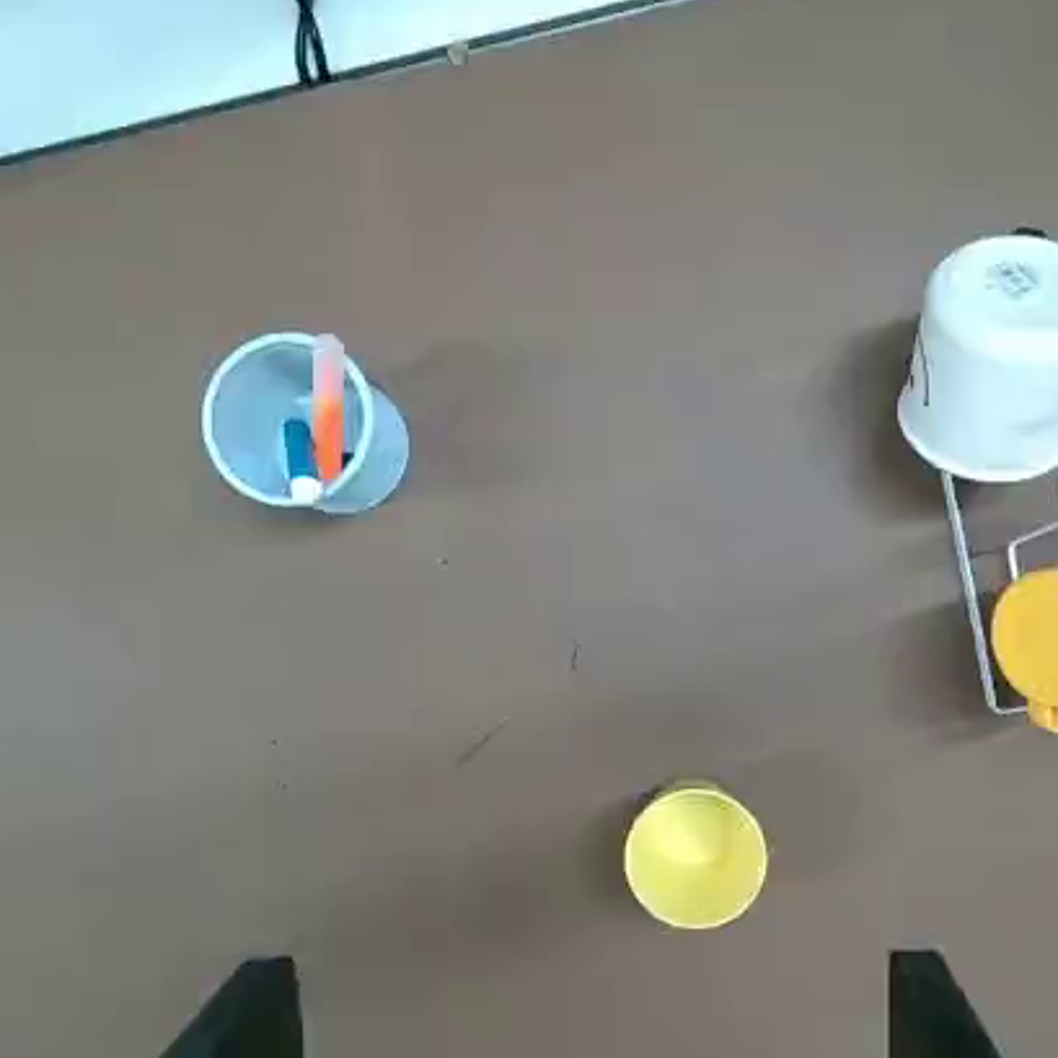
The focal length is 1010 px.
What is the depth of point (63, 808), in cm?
62.3
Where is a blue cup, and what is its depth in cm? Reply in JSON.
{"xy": [259, 384], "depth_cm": 54.2}
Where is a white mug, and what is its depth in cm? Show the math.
Location: (1020, 306)
Edges: (966, 476), (1041, 236)
Apparent size = sqrt((1041 - 966)**2 + (476 - 236)**2) = 251 px
True size ~ 11.9 cm
Depth = focal length * true size / apparent size = 1010 * 11.9 / 251 = 47.9 cm
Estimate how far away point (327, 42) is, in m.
0.604
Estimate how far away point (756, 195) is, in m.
0.609
